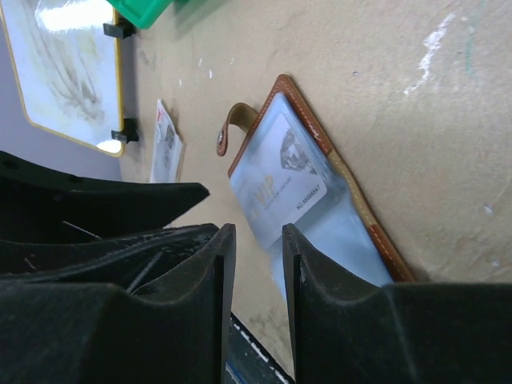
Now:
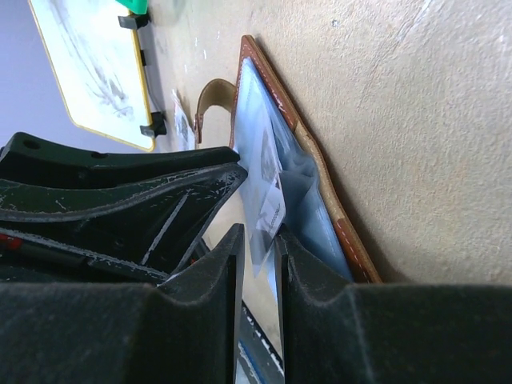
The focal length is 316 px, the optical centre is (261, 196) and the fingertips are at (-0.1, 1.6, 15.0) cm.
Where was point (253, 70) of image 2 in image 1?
[285, 103]
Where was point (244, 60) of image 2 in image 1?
[277, 93]
